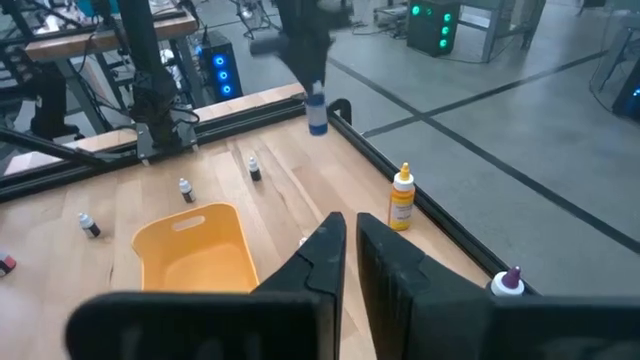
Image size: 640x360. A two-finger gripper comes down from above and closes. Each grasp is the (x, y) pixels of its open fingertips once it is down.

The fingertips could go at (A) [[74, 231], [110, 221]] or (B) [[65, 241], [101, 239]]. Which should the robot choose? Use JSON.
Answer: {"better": "A", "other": "misses"}

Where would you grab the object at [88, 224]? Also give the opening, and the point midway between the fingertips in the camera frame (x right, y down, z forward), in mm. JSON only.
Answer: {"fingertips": [[81, 230], [101, 229]], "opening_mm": 37, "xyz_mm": [-383, 85, 545]}

